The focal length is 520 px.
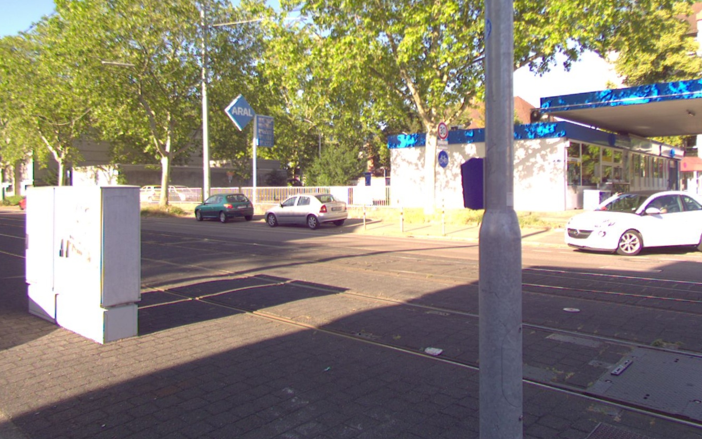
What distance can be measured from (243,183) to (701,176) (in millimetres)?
44164

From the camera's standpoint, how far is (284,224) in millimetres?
22627

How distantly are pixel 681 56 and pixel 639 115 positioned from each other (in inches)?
1227

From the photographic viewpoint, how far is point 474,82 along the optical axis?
22.9m

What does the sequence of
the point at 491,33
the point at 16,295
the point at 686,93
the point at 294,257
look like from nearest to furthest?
the point at 491,33 → the point at 16,295 → the point at 294,257 → the point at 686,93

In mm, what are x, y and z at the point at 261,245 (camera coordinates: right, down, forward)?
(-2254, 626, 13386)

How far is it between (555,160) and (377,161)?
49294 millimetres

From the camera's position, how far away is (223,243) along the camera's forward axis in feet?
46.0

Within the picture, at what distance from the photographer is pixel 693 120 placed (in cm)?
2587

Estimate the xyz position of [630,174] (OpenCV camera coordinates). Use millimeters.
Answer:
(16245, -2544, 30076)

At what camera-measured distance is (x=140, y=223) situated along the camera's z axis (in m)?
4.96

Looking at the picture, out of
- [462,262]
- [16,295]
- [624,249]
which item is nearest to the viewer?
[16,295]

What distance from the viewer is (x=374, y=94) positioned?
80.2 feet

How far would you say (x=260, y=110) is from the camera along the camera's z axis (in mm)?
36607

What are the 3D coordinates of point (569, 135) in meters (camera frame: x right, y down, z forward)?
(9.61, -3.56, 22.62)

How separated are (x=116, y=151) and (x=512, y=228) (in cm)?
6065

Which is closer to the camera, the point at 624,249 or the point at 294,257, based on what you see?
the point at 294,257

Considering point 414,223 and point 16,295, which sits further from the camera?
point 414,223

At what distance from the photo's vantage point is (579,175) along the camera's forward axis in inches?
979

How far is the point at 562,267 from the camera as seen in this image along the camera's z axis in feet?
30.4

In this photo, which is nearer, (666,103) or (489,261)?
(489,261)

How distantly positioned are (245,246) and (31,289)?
6187mm

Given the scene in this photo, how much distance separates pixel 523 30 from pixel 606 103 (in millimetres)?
21885
